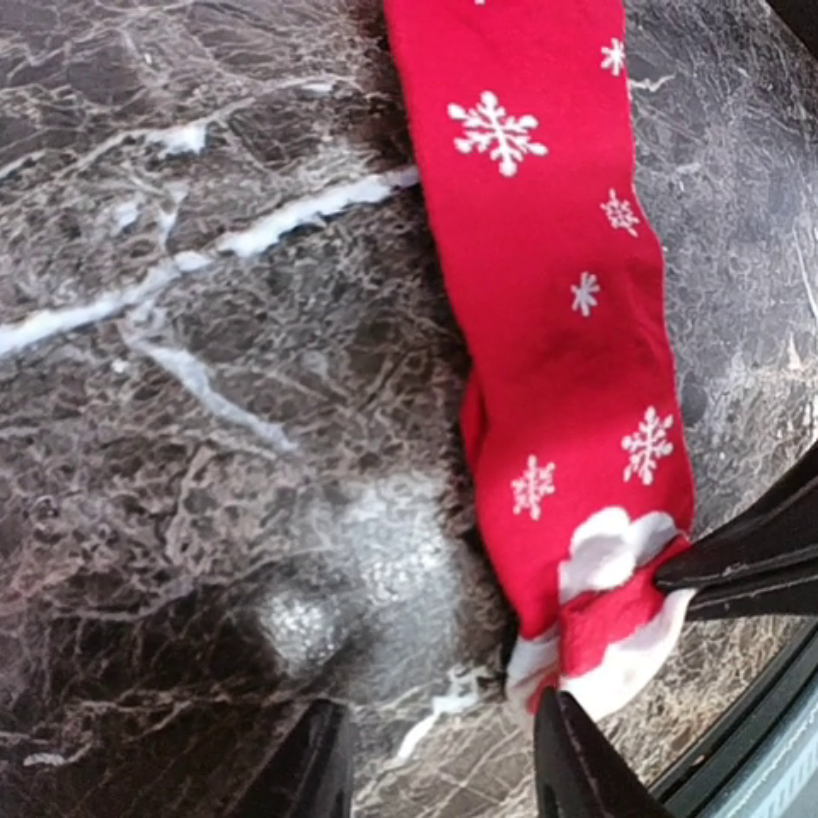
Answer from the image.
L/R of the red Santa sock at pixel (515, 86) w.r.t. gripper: Right
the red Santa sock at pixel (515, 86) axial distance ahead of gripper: 8.7 cm
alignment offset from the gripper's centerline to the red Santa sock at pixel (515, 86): 1.9 cm to the right, then 10.5 cm up
